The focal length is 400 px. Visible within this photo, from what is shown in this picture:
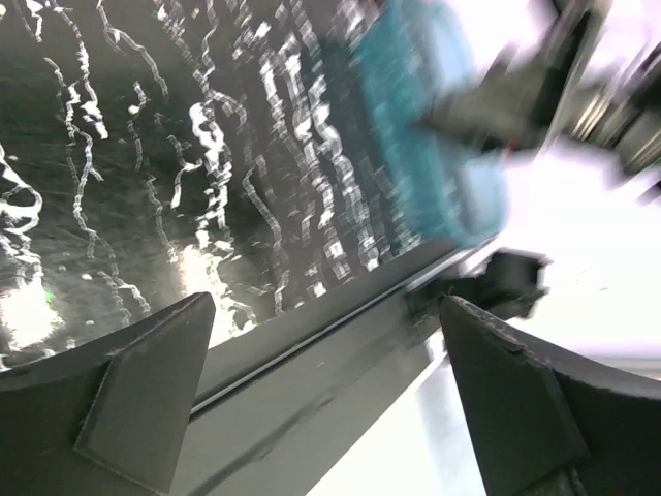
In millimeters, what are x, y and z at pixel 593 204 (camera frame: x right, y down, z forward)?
(475, -87, 725)

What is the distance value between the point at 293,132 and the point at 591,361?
39.3cm

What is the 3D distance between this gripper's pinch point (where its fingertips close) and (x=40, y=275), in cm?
20.2

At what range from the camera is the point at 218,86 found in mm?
369

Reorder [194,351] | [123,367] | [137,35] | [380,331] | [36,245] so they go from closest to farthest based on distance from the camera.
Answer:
1. [123,367]
2. [194,351]
3. [36,245]
4. [137,35]
5. [380,331]

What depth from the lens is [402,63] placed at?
0.512 m

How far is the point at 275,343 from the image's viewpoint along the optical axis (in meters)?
0.374

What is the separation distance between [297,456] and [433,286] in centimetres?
31.8

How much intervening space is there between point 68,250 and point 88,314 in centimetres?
4.3

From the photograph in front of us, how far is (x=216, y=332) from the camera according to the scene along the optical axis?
0.330 meters

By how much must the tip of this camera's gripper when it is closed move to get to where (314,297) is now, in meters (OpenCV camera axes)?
(-0.016, 0.028, 0.272)

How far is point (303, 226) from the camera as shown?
42.4cm

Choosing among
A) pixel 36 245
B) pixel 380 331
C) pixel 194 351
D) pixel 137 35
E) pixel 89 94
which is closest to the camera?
pixel 194 351

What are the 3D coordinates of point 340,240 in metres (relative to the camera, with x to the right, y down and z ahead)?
(0.010, -0.013, 0.466)

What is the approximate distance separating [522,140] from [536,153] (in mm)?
15

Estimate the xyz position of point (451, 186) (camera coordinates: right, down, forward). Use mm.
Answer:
(161, -88, 540)

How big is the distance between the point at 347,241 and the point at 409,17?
1.002 feet

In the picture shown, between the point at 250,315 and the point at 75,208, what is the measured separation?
159mm

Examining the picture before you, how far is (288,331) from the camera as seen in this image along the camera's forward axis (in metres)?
0.388

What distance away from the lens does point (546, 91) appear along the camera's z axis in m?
0.281

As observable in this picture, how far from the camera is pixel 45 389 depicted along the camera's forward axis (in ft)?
0.204

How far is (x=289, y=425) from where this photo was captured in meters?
0.367

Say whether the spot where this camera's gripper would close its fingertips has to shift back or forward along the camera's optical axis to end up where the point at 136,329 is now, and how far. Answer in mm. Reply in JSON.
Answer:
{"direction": "back", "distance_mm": 47}

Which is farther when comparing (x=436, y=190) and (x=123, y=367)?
(x=436, y=190)

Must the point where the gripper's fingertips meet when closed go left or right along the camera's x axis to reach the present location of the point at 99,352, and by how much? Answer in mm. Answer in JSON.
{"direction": "left", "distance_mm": 48}

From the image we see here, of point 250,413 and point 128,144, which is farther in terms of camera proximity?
point 250,413
